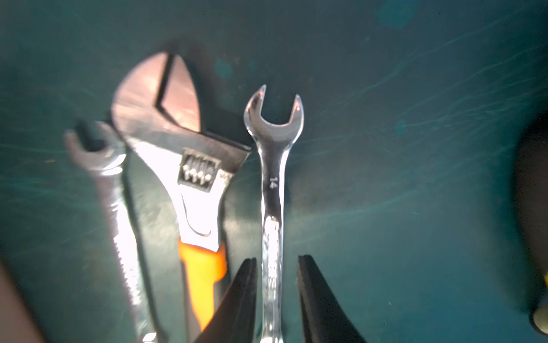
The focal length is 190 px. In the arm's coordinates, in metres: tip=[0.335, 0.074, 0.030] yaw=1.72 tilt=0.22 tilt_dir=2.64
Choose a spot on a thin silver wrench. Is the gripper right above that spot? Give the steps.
Thin silver wrench: at (274, 138)
Where the gripper would land: (269, 245)
Offset right in the image ≈ 0.003 m
Offset up in the image ≈ 0.060 m
Image right, in the arm's axes = (cos(yaw), sin(yaw)) = (cos(1.72), sin(1.72)) = (-0.149, 0.989)
Image up, in the arm's axes = (-sin(yaw), cos(yaw)) = (-0.989, -0.149)
Move = offset right × image right + offset up × image up = 0.003 × (-0.149, 0.989) + 0.060 × (-0.989, -0.149) = (-0.060, -0.006) m
Target = tip + move = (0.335, 0.074) + (-0.060, -0.006) = (0.275, 0.068) m
Distance to move = √((-0.060)² + (-0.006)²) = 0.060 m
Lined up (within 0.02 m)? 0.060 ≥ 0.02, so no
